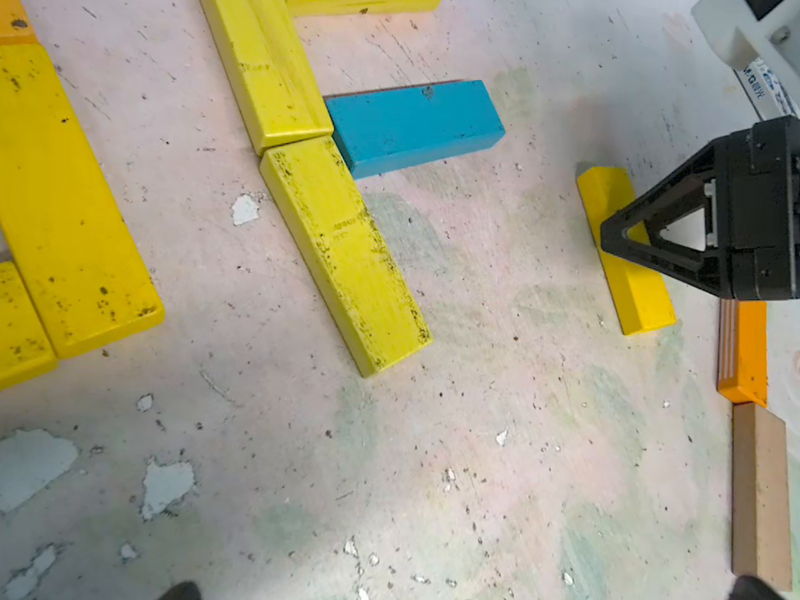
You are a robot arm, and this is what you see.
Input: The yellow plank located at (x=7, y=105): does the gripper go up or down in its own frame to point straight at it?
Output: Up.
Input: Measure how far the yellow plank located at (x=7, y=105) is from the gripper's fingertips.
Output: 18.1 cm.
